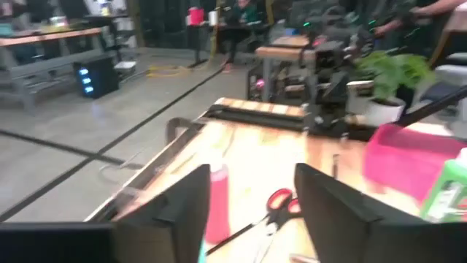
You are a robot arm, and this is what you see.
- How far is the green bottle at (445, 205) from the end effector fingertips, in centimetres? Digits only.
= 41.5
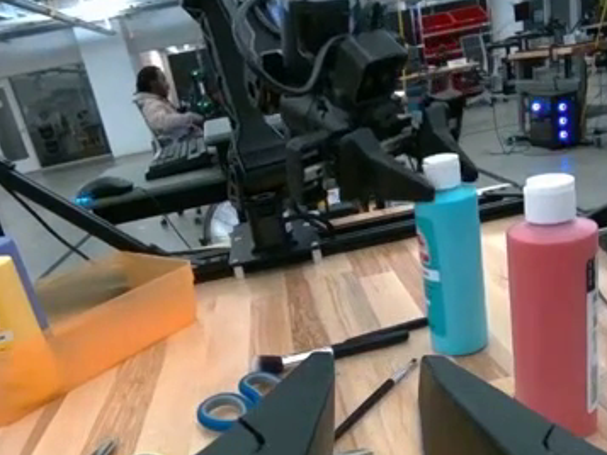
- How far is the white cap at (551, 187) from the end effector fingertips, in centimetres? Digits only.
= 23.1
